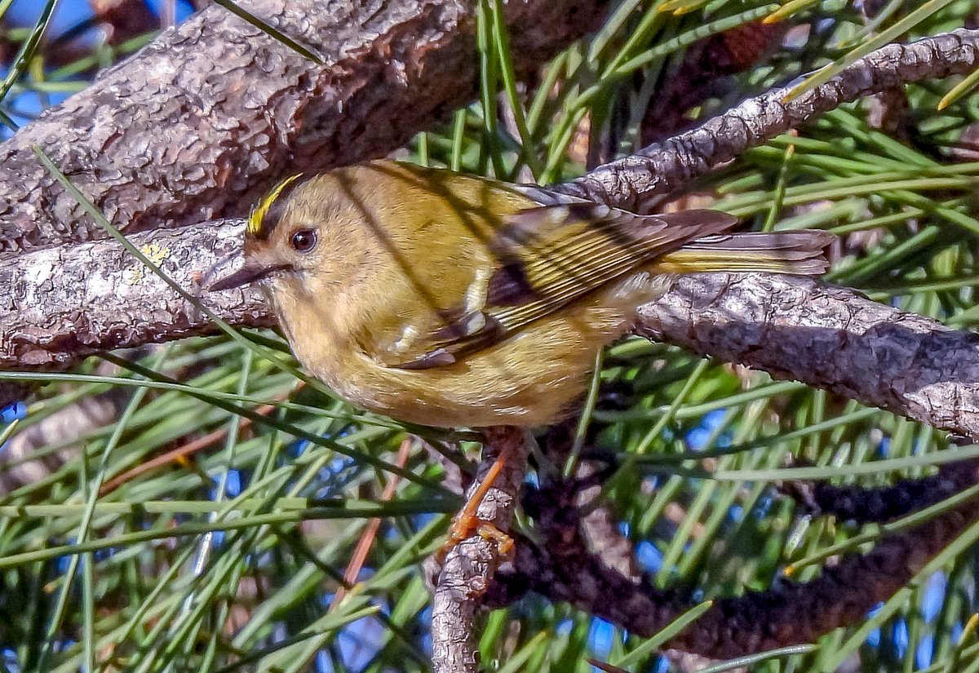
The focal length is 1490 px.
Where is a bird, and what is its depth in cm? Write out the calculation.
Position in the image: (474, 286)
Opposite edges: (214, 286), (821, 272)
Apparent size = √((821 - 214)² + (286 - 272)²) = 607 px
Real size ≈ 8.6 cm
Depth = focal length × real size / apparent size = 1490 × 8.6 / 607 = 21.1 cm
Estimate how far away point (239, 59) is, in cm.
19.9
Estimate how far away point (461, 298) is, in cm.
21.5
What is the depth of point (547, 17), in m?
0.205
